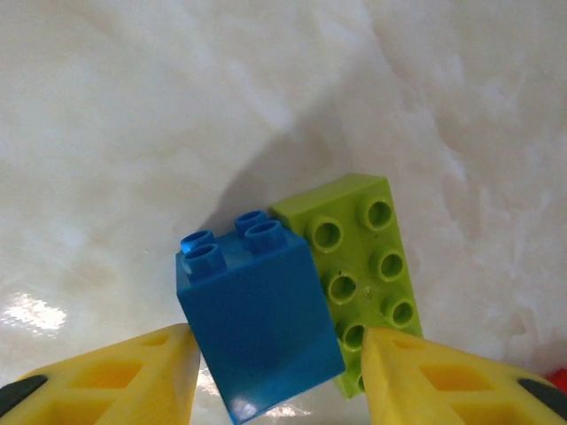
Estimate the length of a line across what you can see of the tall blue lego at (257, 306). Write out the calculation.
Actual size ≈ 4.7 cm
Opposite edges: (226, 234), (296, 394)
Size in the image = √((296 − 226)² + (394 − 234)²) = 175 px
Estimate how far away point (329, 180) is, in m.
0.115
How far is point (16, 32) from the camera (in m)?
0.085
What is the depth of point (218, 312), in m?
0.079
